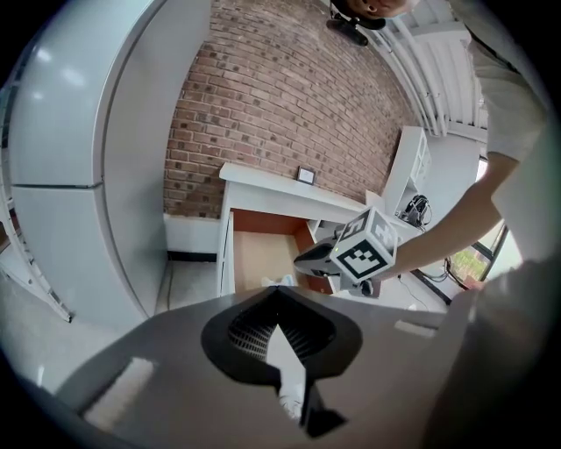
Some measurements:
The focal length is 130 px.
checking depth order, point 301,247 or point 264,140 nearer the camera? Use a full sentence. In the depth comparison of point 301,247 and point 264,140, the closer one is point 301,247.
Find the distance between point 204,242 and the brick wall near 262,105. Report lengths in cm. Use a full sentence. Between point 204,242 and the brick wall near 262,105, the distance is 98.3 centimeters.
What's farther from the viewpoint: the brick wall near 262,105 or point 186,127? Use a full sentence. Between the brick wall near 262,105 and point 186,127, the more distant from the lens is the brick wall near 262,105.
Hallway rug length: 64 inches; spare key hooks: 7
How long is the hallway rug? 64 inches
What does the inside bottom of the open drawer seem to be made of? It seems to be made of light-coloured wood.
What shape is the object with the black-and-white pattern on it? A cube
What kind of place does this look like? An indoor room
